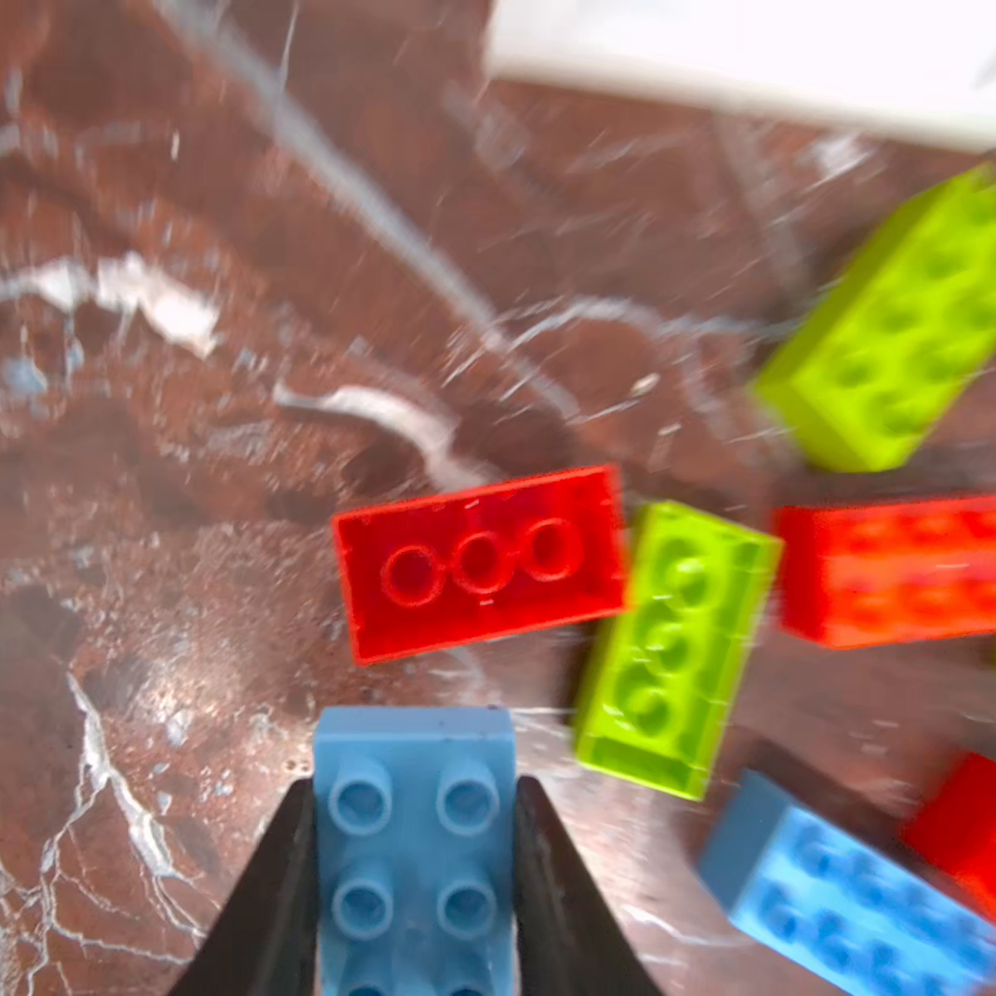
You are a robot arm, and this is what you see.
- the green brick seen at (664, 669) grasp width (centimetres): 3.6
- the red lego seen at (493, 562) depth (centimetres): 12.9
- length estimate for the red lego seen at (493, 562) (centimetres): 6.4
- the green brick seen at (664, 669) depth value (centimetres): 14.2
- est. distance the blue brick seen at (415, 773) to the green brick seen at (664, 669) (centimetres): 8.6
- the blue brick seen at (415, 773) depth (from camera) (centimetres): 8.4
